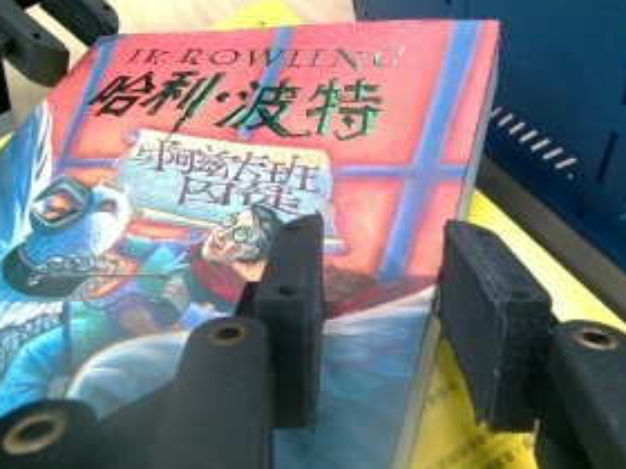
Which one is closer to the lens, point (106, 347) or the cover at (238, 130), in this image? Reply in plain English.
Point (106, 347).

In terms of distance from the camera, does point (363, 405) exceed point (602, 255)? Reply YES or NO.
NO

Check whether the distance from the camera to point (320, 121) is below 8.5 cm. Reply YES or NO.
NO

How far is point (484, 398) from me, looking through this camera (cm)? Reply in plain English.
About 7.6 cm from the camera.

